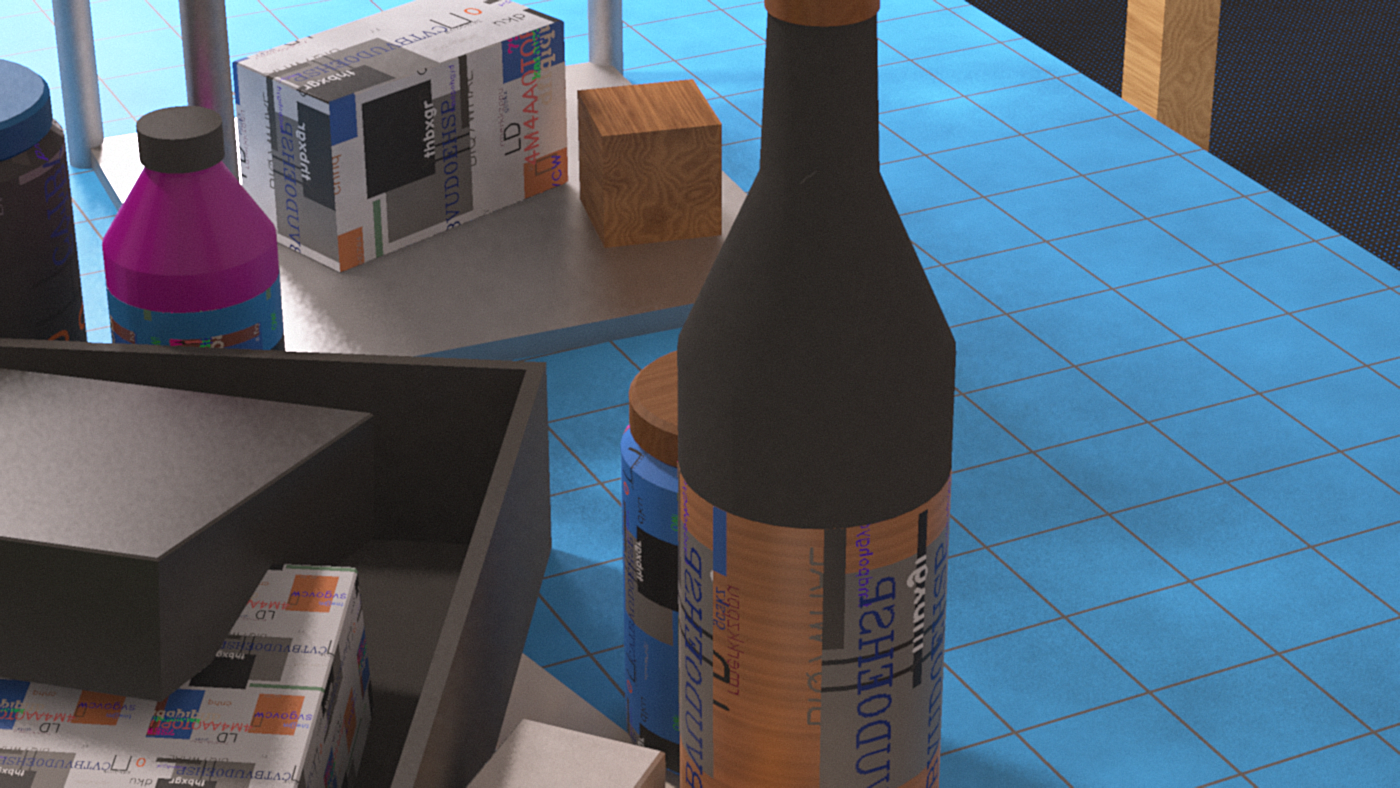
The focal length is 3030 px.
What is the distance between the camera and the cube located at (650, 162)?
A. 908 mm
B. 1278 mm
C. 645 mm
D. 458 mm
B
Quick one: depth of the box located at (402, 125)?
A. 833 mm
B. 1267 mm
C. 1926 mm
B
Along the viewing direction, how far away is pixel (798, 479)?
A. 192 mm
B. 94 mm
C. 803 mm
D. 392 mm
C
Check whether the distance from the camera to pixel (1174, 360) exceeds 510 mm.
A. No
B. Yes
B
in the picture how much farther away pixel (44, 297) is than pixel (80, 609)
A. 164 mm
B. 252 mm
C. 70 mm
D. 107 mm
B
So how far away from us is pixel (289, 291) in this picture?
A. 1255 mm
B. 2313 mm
A
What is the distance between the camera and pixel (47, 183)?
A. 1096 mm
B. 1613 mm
A
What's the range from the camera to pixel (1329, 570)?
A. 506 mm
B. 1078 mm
B
